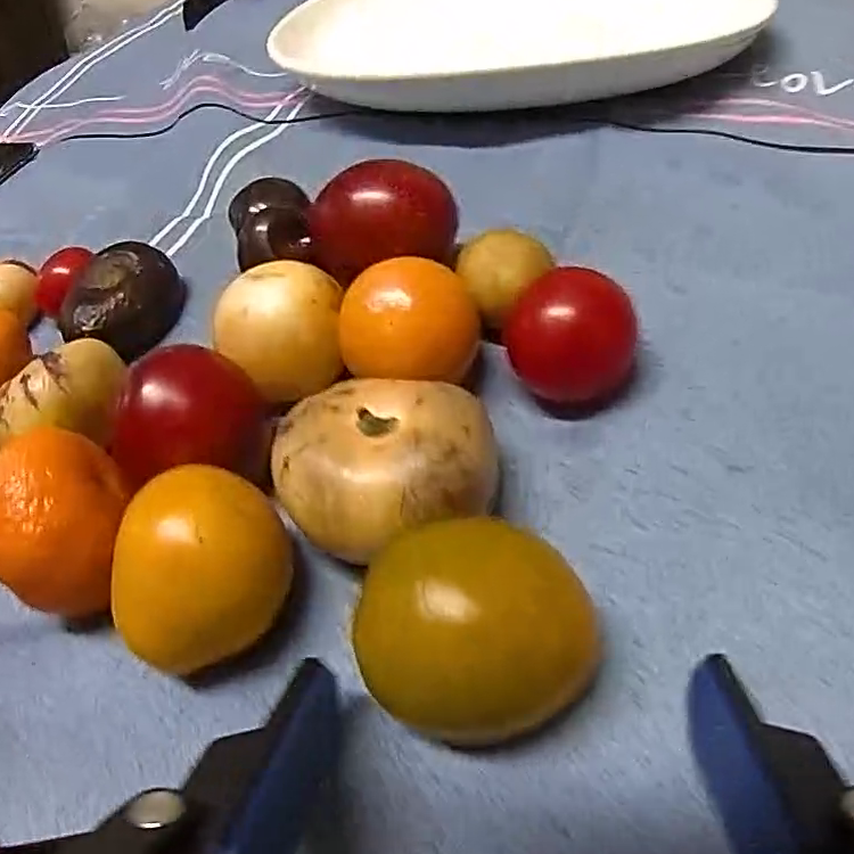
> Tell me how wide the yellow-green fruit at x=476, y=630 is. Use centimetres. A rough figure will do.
4 centimetres
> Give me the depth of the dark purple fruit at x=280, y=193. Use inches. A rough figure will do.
8 inches
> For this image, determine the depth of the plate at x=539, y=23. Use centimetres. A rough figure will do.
32 centimetres
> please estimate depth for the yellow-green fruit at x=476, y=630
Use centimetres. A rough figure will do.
10 centimetres
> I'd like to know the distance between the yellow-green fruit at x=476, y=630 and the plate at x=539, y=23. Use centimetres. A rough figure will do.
35 centimetres
